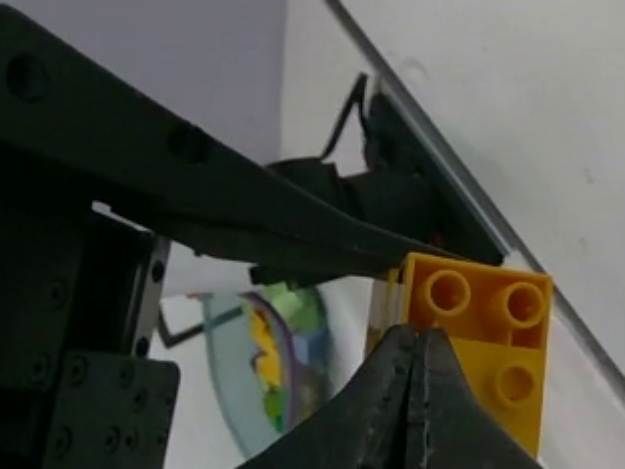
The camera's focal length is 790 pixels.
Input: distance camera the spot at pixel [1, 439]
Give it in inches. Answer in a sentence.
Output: The camera sees the spot at pixel [1, 439] at a depth of 6.6 in.
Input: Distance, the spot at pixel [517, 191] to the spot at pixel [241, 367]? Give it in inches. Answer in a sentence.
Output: The distance separating the spot at pixel [517, 191] and the spot at pixel [241, 367] is roughly 29.7 in.
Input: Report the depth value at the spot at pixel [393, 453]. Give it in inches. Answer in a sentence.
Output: From where the picture was taken, the spot at pixel [393, 453] is about 3.4 in away.
